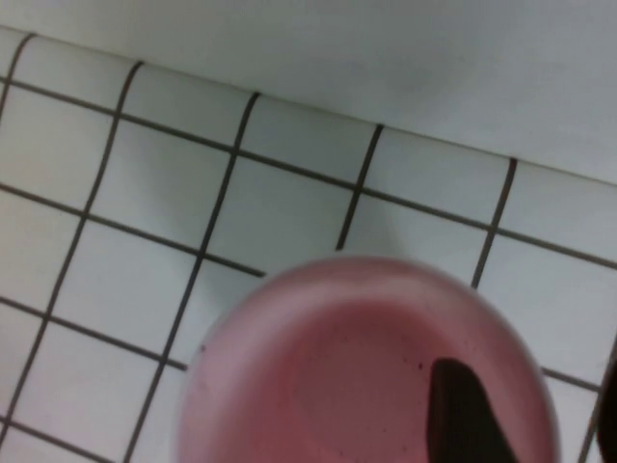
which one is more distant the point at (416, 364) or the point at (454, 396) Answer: point at (416, 364)
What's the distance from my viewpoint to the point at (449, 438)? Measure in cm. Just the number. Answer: 8.0
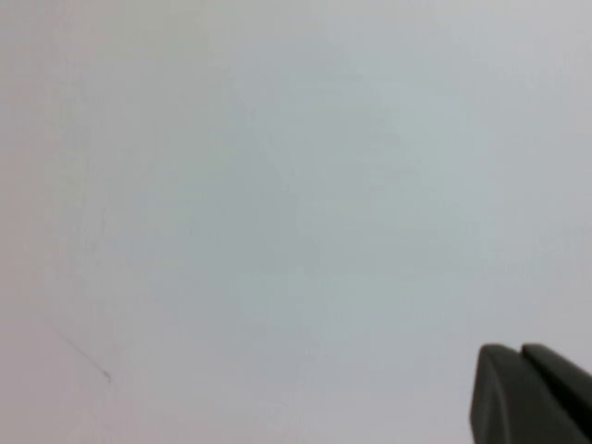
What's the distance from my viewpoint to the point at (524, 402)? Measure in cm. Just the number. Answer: 8.7
